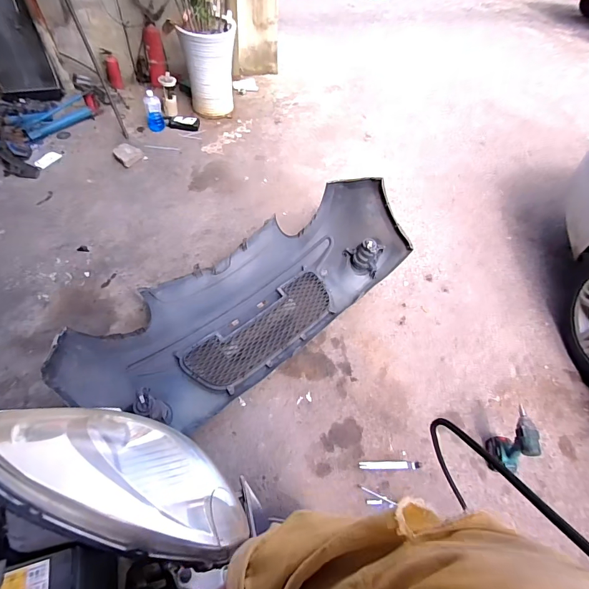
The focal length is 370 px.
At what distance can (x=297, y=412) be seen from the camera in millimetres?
1601

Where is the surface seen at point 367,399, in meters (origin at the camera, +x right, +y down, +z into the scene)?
(0.329, 0.468, 1.660)

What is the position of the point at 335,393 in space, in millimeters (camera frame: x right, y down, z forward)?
(184, 445, 1668)

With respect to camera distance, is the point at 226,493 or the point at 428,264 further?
the point at 428,264

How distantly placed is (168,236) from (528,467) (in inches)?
84.54

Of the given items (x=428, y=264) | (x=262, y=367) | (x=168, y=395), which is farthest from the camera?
(x=428, y=264)

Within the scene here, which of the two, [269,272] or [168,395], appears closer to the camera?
[168,395]

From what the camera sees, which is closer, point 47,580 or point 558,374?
point 47,580

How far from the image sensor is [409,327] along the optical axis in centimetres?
191.6

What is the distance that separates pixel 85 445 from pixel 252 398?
3.516ft

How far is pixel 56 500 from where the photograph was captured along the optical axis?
0.550 m

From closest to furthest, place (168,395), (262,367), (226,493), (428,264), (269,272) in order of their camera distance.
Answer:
(226,493), (168,395), (262,367), (269,272), (428,264)

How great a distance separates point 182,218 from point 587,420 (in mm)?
2368

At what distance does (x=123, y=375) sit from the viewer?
148.5 cm

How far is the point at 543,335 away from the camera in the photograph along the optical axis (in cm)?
193.3

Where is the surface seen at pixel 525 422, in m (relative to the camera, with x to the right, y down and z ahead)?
(0.844, 0.468, 1.353)

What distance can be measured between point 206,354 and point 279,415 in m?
0.428

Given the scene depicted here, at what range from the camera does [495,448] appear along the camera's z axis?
4.812 ft

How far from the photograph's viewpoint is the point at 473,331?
1.921 meters

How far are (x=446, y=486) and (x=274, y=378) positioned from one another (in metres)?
0.811

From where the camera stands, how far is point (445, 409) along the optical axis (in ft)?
5.301

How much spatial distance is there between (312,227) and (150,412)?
126.8 centimetres

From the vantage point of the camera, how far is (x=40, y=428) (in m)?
0.630
